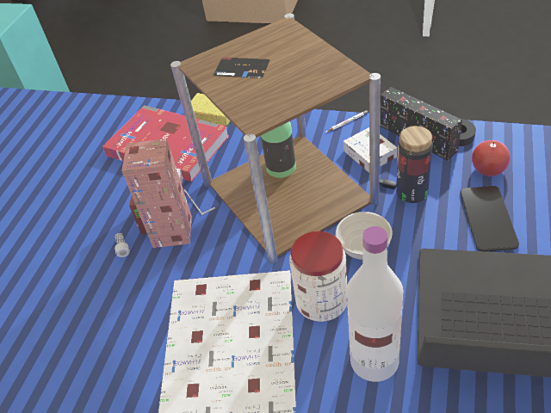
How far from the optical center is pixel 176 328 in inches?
41.33

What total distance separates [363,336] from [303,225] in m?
0.350

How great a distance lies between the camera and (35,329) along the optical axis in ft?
3.555

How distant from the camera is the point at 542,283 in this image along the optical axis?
1.010 metres

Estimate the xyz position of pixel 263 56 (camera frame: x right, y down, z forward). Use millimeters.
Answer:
(-21, -258, 1060)

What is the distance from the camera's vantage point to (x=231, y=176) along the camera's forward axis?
1282 millimetres

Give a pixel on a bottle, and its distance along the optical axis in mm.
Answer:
[279, 151], 1213 mm

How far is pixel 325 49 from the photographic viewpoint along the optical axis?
1054 millimetres

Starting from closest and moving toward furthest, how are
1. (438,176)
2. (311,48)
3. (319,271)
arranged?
1. (319,271)
2. (311,48)
3. (438,176)

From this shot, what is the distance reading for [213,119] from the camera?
1.397 metres

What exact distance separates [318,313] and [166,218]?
33.1cm

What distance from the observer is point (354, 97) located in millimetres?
2785

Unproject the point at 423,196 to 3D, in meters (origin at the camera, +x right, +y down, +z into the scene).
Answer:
(0.282, -0.019, 1.168)

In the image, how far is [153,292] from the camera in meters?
1.107

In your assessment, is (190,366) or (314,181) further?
(314,181)

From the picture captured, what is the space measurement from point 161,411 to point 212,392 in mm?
81

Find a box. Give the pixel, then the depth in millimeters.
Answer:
(422, 114), 1228 millimeters

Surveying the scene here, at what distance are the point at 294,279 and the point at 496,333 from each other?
1.075ft

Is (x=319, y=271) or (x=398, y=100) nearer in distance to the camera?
(x=319, y=271)

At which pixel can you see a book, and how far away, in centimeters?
[170, 129], 138.0 centimeters
